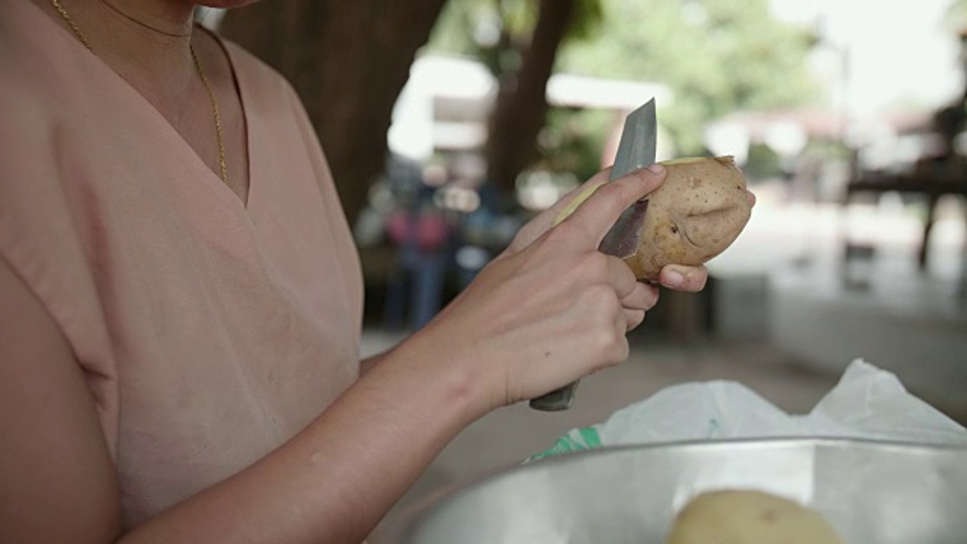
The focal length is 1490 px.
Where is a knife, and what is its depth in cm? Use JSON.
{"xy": [624, 225], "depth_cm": 96.7}
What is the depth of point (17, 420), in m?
0.84
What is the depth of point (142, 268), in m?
0.96
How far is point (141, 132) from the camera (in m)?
1.00
